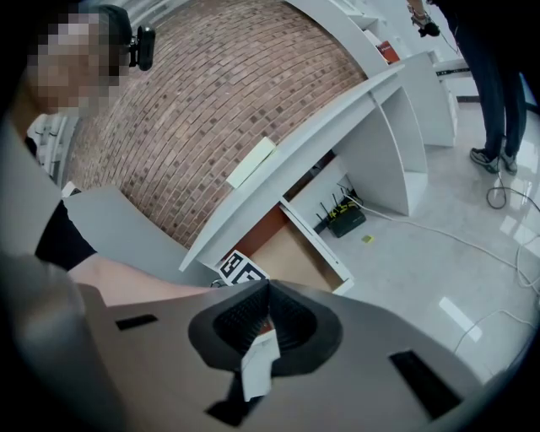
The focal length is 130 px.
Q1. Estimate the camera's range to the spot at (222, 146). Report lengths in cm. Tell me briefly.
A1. Roughly 70.7 centimetres from the viewpoint.

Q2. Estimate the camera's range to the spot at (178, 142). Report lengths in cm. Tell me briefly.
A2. Roughly 62.9 centimetres from the viewpoint.

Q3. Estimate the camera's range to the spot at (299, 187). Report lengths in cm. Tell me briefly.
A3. Roughly 88.4 centimetres from the viewpoint.

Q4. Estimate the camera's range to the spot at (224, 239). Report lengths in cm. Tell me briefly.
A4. Roughly 33.1 centimetres from the viewpoint.

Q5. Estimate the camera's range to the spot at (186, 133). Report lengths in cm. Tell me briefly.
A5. Roughly 62.3 centimetres from the viewpoint.

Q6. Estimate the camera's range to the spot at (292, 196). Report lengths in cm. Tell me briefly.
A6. Roughly 88.6 centimetres from the viewpoint.

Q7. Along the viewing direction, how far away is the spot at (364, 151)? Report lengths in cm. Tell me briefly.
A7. Estimated at 54.7 centimetres.

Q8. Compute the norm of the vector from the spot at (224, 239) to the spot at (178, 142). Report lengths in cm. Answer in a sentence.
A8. I get 76.9 centimetres.

